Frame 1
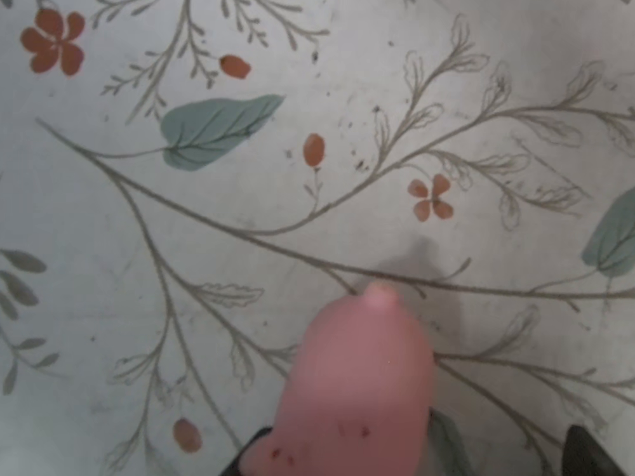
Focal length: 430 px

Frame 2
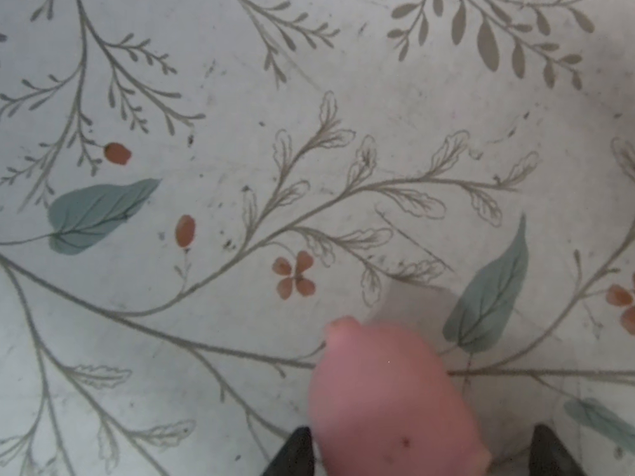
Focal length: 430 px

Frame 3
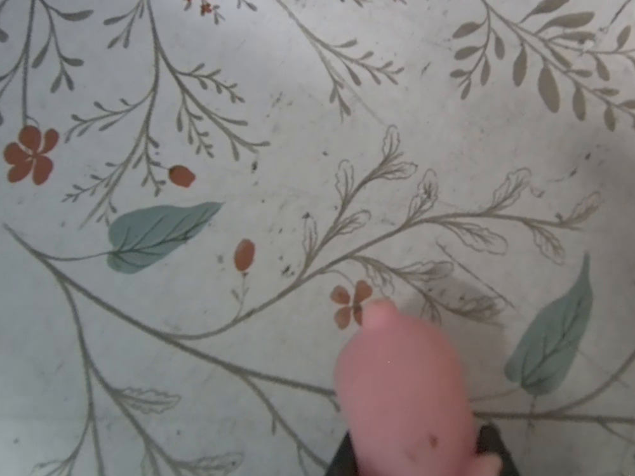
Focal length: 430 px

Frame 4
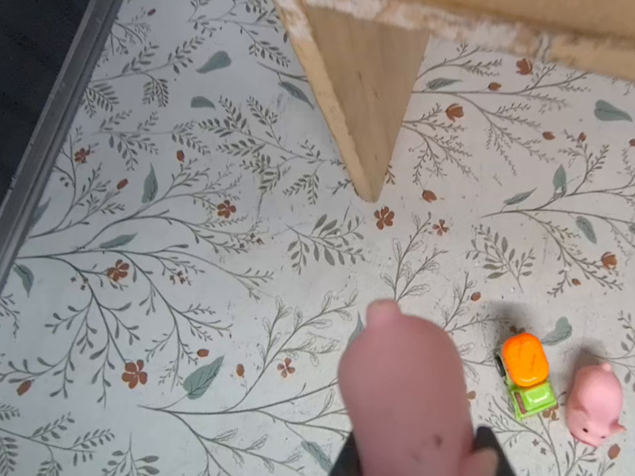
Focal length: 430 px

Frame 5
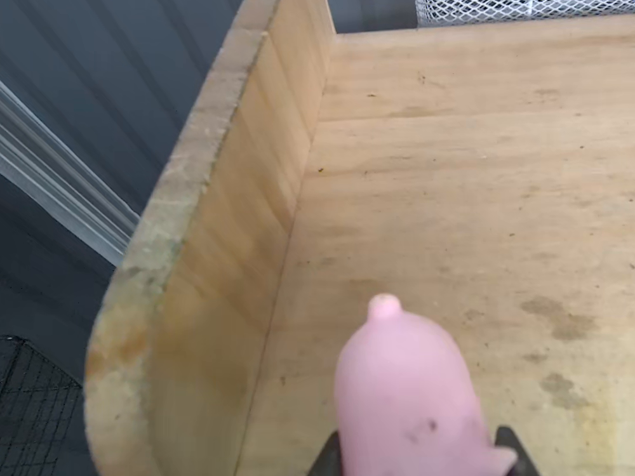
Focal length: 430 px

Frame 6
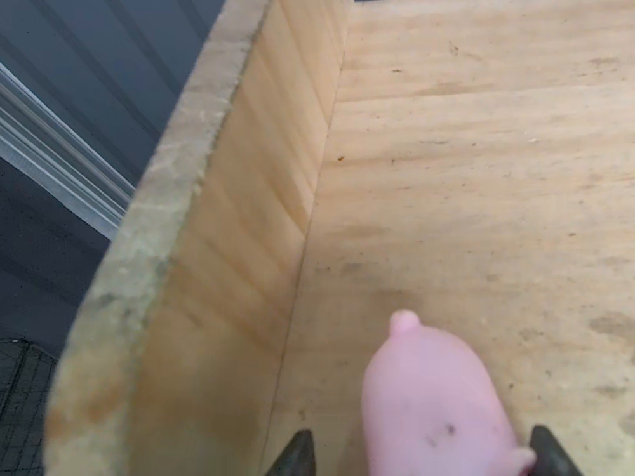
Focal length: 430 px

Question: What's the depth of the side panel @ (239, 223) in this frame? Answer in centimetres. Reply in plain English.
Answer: It's 10.7cm away.

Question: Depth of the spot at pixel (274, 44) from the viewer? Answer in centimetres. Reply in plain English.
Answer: The spot at pixel (274, 44) sits about 12.3cm away.

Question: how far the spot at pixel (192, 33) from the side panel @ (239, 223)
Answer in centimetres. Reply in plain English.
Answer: ~35.9cm

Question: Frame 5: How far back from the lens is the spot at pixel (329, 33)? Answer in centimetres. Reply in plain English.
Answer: About 21.4cm.

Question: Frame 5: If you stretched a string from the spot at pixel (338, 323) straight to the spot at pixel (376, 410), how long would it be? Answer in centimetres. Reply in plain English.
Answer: My estimate is 5.7cm.

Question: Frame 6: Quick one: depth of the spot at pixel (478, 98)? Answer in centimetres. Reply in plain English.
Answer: The spot at pixel (478, 98) sits about 14.7cm away.

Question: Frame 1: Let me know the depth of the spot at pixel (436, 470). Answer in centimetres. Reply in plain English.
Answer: Roughly 10.2cm.

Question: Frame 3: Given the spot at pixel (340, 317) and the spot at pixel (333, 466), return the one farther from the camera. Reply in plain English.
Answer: That's the spot at pixel (340, 317).

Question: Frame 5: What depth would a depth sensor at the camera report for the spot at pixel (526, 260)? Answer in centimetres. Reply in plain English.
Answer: Somewhere near 13.5cm.

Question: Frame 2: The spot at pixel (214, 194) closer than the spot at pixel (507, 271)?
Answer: no

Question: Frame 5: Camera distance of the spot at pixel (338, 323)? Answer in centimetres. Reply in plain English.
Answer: That's 14.5cm.

